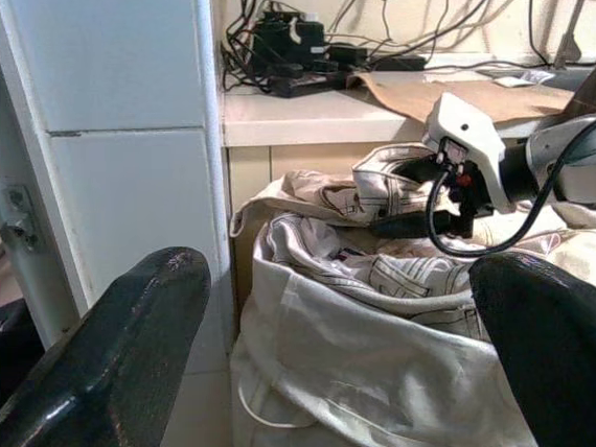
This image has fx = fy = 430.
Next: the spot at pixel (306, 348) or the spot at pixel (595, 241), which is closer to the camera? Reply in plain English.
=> Between the spot at pixel (306, 348) and the spot at pixel (595, 241), the one that comes first in depth is the spot at pixel (306, 348).
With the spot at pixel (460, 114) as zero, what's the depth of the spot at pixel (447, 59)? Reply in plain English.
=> The range offset of the spot at pixel (447, 59) beyond the spot at pixel (460, 114) is 72.4 cm.
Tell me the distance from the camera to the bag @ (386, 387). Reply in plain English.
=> The bag @ (386, 387) has a depth from the camera of 31.0 cm.
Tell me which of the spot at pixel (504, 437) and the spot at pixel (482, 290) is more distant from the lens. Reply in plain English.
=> Measured from the camera, the farther of the spot at pixel (504, 437) and the spot at pixel (482, 290) is the spot at pixel (504, 437).
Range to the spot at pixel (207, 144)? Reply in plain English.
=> From the viewpoint of this photo, the spot at pixel (207, 144) is 34.5 cm away.
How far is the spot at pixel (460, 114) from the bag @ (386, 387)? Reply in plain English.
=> A string stretched from the spot at pixel (460, 114) to the bag @ (386, 387) would measure 22.0 cm.
